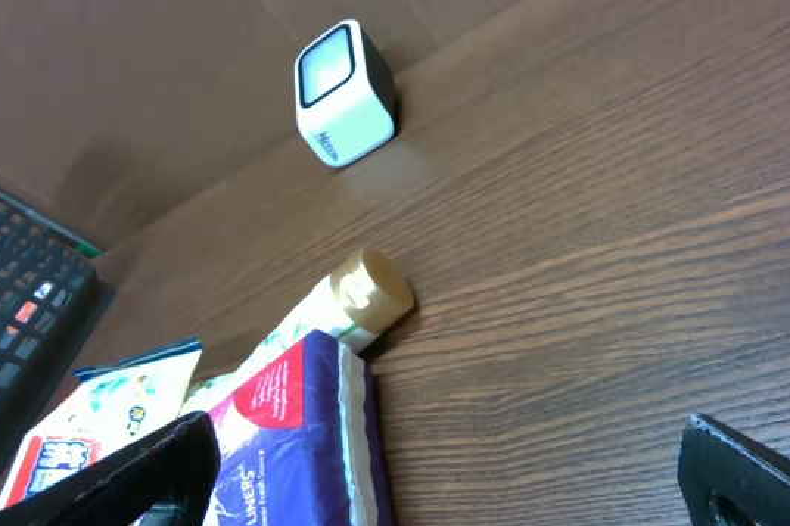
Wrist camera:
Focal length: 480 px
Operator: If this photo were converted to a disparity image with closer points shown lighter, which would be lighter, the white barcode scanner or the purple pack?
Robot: the purple pack
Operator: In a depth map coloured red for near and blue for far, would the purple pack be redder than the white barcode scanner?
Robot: yes
